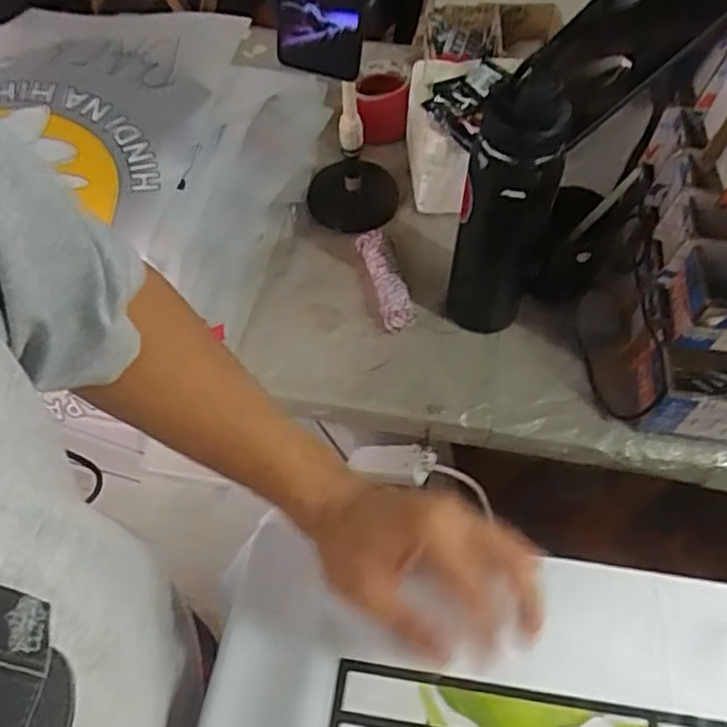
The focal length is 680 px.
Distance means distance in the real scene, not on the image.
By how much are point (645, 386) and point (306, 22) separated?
46.0 centimetres

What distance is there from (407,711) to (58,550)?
246mm

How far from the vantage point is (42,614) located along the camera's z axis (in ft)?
0.818

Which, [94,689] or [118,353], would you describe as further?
[118,353]

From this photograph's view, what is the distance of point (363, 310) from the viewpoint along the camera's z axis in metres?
0.739

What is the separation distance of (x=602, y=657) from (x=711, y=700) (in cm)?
6.7

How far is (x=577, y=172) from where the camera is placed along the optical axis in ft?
2.622

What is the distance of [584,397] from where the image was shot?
687 mm

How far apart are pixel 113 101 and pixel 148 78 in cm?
4.2

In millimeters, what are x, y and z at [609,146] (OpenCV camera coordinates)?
(275, -243, 759)

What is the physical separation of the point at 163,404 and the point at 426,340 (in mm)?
366

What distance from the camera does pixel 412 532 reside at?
374 millimetres

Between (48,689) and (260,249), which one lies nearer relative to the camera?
(48,689)

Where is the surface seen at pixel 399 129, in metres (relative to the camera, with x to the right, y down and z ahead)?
(0.047, -0.305, 0.883)

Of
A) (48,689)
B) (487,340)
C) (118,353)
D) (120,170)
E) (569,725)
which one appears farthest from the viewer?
(487,340)

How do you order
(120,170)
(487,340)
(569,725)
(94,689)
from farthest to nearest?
(487,340)
(120,170)
(569,725)
(94,689)

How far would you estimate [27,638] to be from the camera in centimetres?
24.1

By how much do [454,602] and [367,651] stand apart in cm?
8.3

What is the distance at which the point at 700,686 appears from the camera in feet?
1.357

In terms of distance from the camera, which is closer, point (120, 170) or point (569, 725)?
point (569, 725)

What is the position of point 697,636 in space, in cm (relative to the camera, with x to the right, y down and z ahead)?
(21.0, 17.2, 42.7)

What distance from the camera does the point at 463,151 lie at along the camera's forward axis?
73.0 centimetres

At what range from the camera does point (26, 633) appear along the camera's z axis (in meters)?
0.240
